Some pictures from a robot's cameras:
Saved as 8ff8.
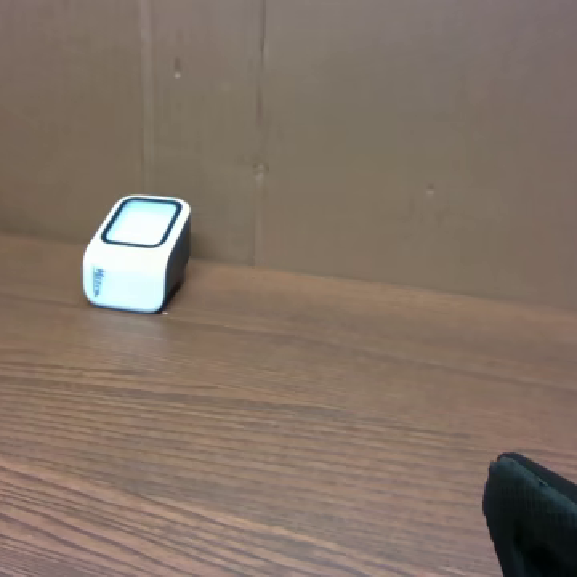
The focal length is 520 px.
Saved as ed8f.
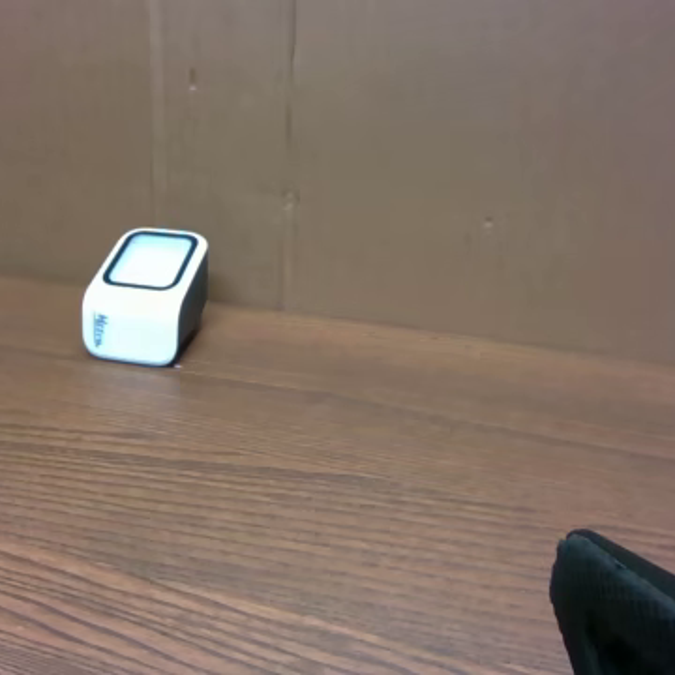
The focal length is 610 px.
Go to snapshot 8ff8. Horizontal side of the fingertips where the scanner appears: left
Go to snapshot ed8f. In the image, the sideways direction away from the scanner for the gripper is right.
